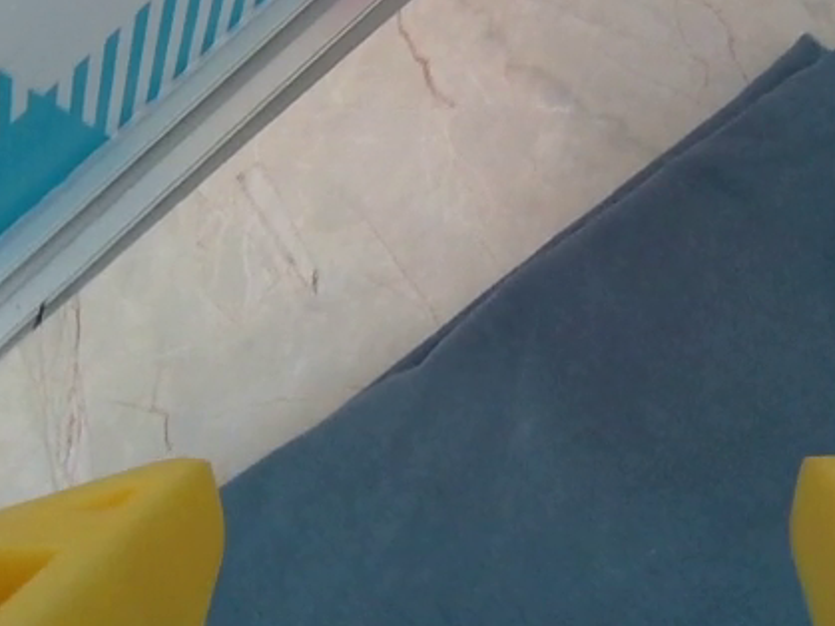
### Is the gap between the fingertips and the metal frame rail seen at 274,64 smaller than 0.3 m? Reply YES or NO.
YES.

